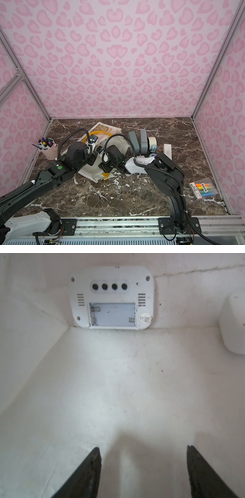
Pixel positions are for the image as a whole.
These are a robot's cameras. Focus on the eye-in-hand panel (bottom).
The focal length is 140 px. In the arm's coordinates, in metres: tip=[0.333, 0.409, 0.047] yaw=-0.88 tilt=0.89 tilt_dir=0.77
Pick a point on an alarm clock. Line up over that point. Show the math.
Alarm clock: pixel (113, 297)
Where the gripper would land: (145, 452)
Gap right in the picture ≈ -0.036 m
Gap up in the picture ≈ 0.149 m
Picture right, in the arm's axes = (cos(yaw), sin(yaw)) = (cos(-0.88), sin(-0.88)) = (0.637, -0.771)
Picture up, in the arm's axes = (-sin(yaw), cos(yaw)) = (0.771, 0.637)
Move = gap right · picture right + gap up · picture up = -0.036 · (0.637, -0.771) + 0.149 · (0.771, 0.637) = (0.092, 0.123) m
Target = tip + move = (0.333, 0.409) + (0.092, 0.123) = (0.425, 0.532) m
Length of the move = √(0.092² + 0.123²) = 0.154 m
Lined up already (within 0.02 m)? 0.154 ≥ 0.02, so no
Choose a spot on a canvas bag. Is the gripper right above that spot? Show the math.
Canvas bag: pixel (139, 391)
Where the gripper would land: (145, 452)
Gap right in the picture ≈ -0.006 m
Gap up in the picture ≈ 0.051 m
Picture right, in the arm's axes = (cos(yaw), sin(yaw)) = (cos(-0.88), sin(-0.88)) = (0.637, -0.771)
Picture up, in the arm's axes = (-sin(yaw), cos(yaw)) = (0.771, 0.637)
Move = gap right · picture right + gap up · picture up = -0.006 · (0.637, -0.771) + 0.051 · (0.771, 0.637) = (0.035, 0.037) m
Target = tip + move = (0.333, 0.409) + (0.035, 0.037) = (0.368, 0.446) m
Length of the move = √(0.035² + 0.037²) = 0.051 m
Lined up (within 0.02 m)? 0.051 ≥ 0.02, so no
